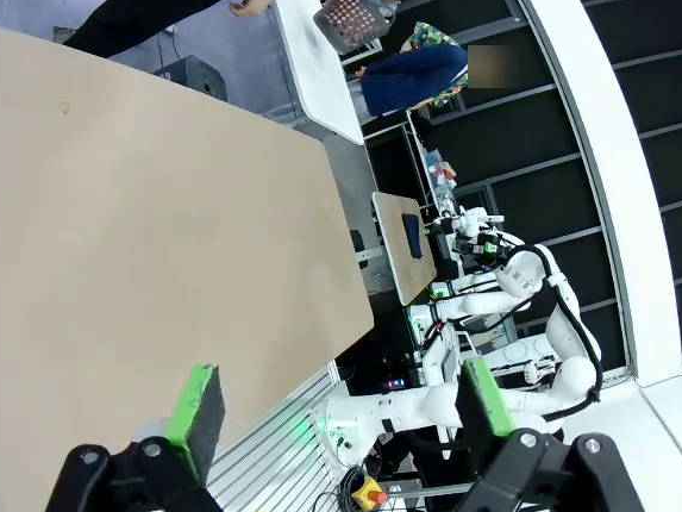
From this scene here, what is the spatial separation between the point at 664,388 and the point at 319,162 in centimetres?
443.1

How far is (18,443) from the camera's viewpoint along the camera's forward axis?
0.302 meters

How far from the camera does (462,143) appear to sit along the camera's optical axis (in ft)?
14.735

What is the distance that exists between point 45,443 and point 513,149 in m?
4.703

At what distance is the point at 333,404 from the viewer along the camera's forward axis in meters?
1.150

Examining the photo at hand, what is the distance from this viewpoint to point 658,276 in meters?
3.675

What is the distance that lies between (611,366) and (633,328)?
0.618 meters

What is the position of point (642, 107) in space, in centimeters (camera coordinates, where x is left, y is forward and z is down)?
(-310.2, 350.3, -152.0)

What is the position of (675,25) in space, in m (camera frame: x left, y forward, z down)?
(-3.606, 3.144, -2.474)

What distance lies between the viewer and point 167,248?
1.914ft

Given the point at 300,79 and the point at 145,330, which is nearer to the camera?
the point at 145,330

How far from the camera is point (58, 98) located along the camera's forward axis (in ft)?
1.445

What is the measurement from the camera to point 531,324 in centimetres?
417.2

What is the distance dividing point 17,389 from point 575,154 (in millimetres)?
4799

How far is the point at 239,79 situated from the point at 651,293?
4.393 m

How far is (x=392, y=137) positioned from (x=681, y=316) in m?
3.902

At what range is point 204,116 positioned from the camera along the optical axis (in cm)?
74.8

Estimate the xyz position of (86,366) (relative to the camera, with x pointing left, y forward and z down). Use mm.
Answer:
(281, 409, 122)

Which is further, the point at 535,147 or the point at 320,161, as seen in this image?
the point at 535,147

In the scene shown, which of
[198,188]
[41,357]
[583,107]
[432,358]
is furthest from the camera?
[583,107]

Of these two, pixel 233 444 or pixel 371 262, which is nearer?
pixel 233 444

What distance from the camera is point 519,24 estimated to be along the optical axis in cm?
394.0

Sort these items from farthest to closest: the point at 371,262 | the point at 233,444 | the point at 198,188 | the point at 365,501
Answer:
1. the point at 371,262
2. the point at 365,501
3. the point at 233,444
4. the point at 198,188
